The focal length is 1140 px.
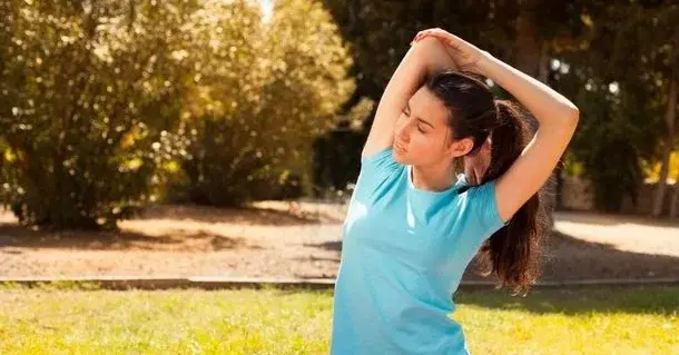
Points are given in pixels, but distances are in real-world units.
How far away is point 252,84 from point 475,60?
22038mm

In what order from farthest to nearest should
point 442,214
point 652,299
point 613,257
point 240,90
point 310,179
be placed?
point 310,179 → point 240,90 → point 613,257 → point 652,299 → point 442,214

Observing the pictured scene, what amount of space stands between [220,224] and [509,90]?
63.4 ft

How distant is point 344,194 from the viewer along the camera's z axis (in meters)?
30.1

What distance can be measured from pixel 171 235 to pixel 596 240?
750 cm

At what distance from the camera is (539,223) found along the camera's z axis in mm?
3314

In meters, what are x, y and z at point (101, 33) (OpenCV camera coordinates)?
(-3.51, -2.12, 16.80)

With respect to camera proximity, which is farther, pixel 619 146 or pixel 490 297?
pixel 619 146

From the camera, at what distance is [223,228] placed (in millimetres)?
21016

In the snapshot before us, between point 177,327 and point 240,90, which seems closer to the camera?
point 177,327

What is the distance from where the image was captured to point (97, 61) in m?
16.9

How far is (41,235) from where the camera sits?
1695cm

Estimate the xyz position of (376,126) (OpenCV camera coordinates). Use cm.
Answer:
(11, -15, 336)

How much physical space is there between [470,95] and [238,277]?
8.87 metres

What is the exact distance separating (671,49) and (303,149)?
9085mm

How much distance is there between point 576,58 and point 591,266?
37.3 feet

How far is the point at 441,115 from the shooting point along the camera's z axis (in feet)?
9.95

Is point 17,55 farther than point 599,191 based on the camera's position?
No

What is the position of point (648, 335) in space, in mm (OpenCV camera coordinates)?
(2180, 1116, 8016)

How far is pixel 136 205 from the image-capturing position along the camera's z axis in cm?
1844

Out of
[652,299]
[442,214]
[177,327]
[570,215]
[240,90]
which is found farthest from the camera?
[570,215]

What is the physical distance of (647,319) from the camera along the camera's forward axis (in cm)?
877

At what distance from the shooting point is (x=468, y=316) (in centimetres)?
882
